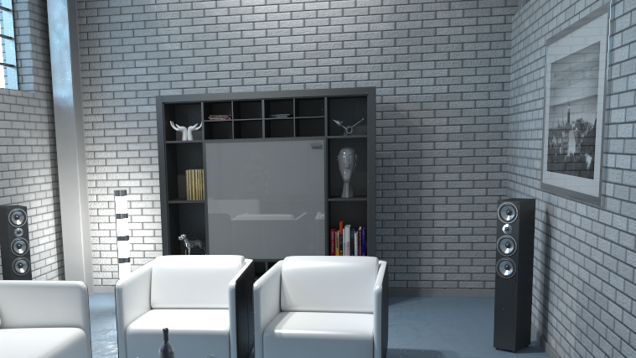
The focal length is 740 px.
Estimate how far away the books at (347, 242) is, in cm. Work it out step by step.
Edge pixels: (347, 224), (347, 255)
True size ≈ 27.7 cm
Size in pixels = 255 - 224 = 31 px
Distance = focal length * true size / size in pixels = 740 * 27.7 / 31 = 661.2 cm
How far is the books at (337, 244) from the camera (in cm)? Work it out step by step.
Edge pixels: (339, 230), (338, 255)
True size ≈ 22.6 cm
Size in pixels = sqrt((339 - 338)^2 + (255 - 230)^2) = 25 px
Distance = focal length * true size / size in pixels = 740 * 22.6 / 25 = 669.0 cm
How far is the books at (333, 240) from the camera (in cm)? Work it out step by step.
Edge pixels: (333, 228), (332, 255)
True size ≈ 24.9 cm
Size in pixels = sqrt((333 - 332)^2 + (255 - 228)^2) = 27 px
Distance = focal length * true size / size in pixels = 740 * 24.9 / 27 = 682.4 cm
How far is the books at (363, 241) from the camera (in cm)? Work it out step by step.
Edge pixels: (363, 226), (363, 255)
True size ≈ 25.8 cm
Size in pixels = 255 - 226 = 29 px
Distance = focal length * true size / size in pixels = 740 * 25.8 / 29 = 658.3 cm
